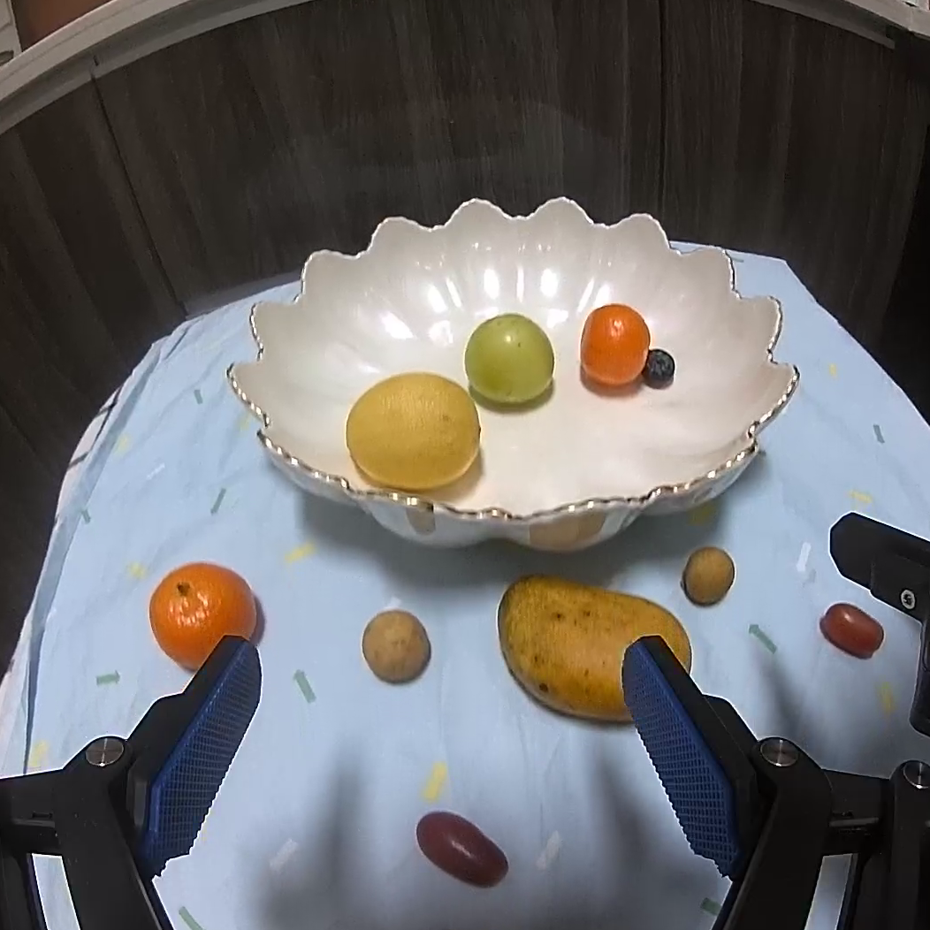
| d(the small brown round fruit @ column 395, row 640, the wide white bowl @ column 562, row 473) | 11.7 centimetres |
| the small brown round fruit @ column 395, row 640 width estimate | 2.5 centimetres |
| est. distance the small dark blueberry @ column 660, row 365 to the green round fruit @ column 508, row 357 | 9.0 centimetres |
| distance from camera to the small dark blueberry | 28.1 centimetres |
| the green round fruit @ column 508, row 357 aperture needed | 4.7 centimetres |
